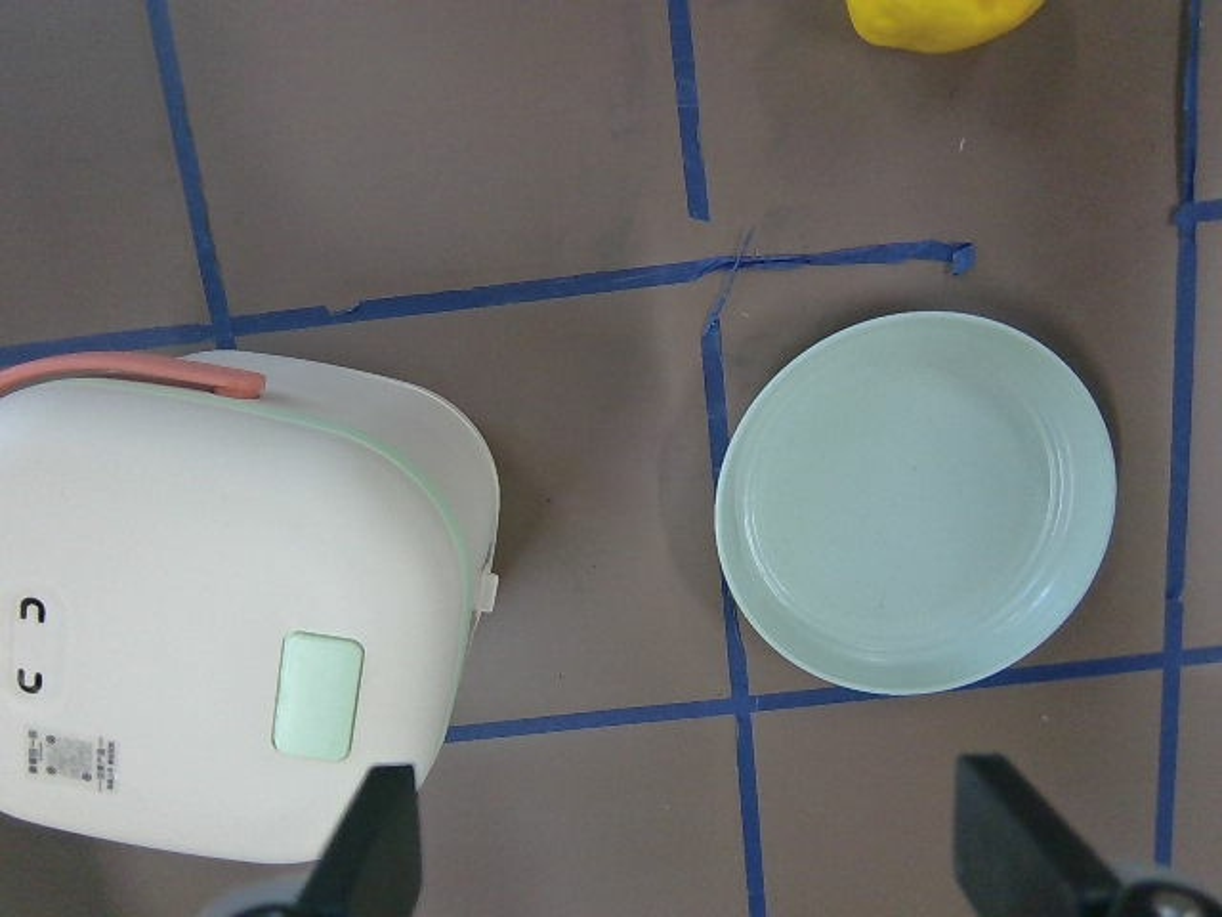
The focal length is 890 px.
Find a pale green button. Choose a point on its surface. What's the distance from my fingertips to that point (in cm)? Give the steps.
Where the fingertips would meet: pixel (680, 778), depth ≈ 16.0 cm
Pale green button: pixel (319, 667), depth ≈ 28.7 cm
Forward = object depth - fingertip depth = 28.7 - 16.0 = 12.7 cm
Right of the fingertips ≈ -10.7 cm
Down from the fingertips ≈ 1.0 cm
Straight-line distance = √(forward² + right² + down²) = √(12.7² + (-10.7)² + 1.0²) = 16.6 cm
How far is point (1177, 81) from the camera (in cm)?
41.8
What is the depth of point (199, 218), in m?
0.436
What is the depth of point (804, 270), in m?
0.440
